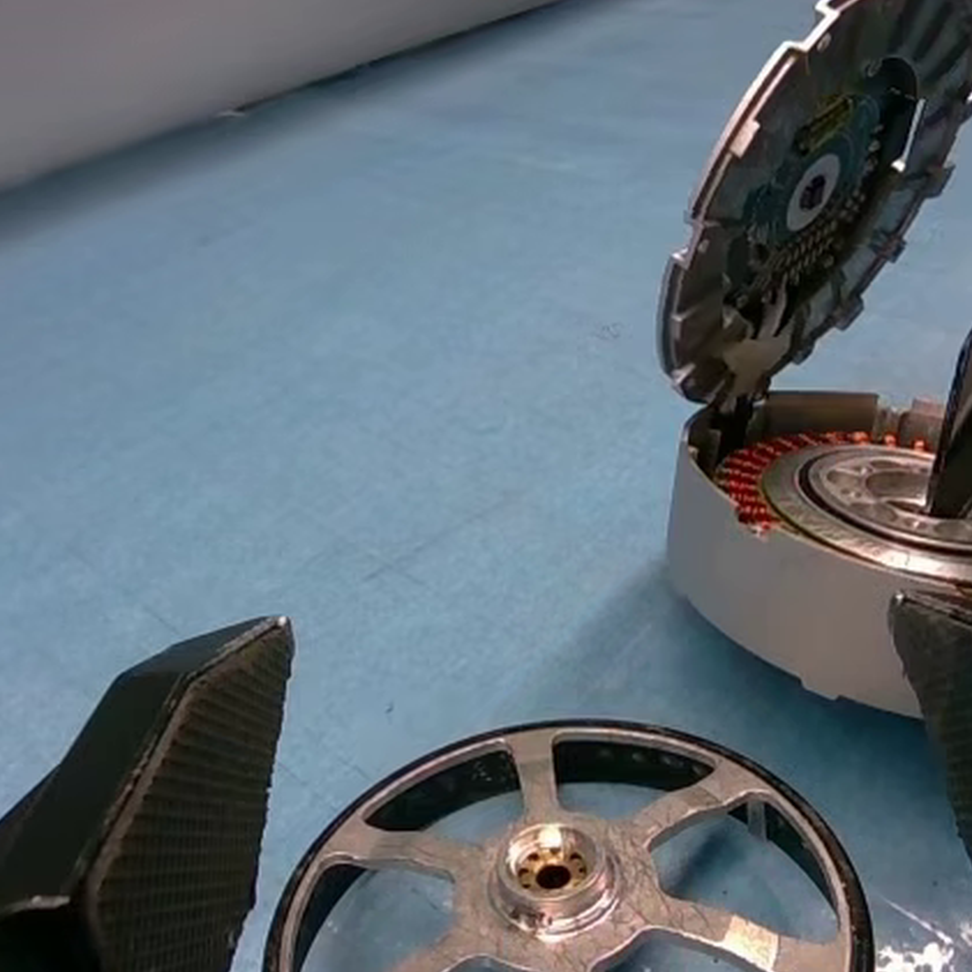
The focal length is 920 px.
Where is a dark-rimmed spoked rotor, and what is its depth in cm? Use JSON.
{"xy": [557, 896], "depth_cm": 12.8}
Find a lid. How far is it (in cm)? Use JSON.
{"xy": [830, 158], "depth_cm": 15.7}
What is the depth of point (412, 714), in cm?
18.6
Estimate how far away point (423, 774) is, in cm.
15.3
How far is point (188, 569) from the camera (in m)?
0.236
